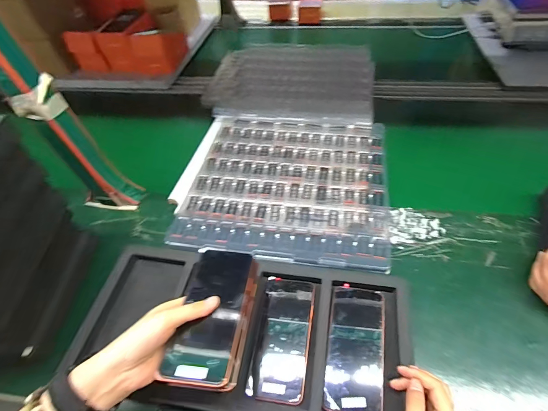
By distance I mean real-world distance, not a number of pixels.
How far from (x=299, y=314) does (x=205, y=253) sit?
0.168 meters

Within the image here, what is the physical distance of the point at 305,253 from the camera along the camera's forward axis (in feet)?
1.629

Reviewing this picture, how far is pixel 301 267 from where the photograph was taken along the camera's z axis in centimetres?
48.2

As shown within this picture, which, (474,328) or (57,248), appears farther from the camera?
(57,248)

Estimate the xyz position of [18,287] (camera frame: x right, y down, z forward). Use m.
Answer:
(-0.341, 0.113, 0.421)

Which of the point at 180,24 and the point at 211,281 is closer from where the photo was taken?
the point at 211,281

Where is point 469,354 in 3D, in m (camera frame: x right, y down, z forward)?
(0.283, 0.216, 0.389)

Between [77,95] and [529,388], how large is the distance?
1.183m

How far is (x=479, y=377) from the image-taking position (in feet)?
1.226

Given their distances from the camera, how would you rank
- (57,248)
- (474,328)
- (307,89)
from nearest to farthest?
(474,328), (57,248), (307,89)

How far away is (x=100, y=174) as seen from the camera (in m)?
0.591

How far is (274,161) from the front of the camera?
0.652m

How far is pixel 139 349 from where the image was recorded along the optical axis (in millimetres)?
317

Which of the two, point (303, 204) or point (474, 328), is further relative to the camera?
point (303, 204)

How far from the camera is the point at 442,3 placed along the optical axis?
117.4 centimetres

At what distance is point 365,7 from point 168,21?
0.800 metres

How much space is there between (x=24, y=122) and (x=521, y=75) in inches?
52.54

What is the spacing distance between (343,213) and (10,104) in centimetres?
54.8

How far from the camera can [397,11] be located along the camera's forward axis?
1.224m

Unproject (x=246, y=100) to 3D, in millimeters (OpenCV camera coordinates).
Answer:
(-69, -277, 801)

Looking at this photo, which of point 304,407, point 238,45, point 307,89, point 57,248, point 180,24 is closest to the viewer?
point 304,407

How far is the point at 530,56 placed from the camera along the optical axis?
922 millimetres

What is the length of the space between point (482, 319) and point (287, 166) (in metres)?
0.449
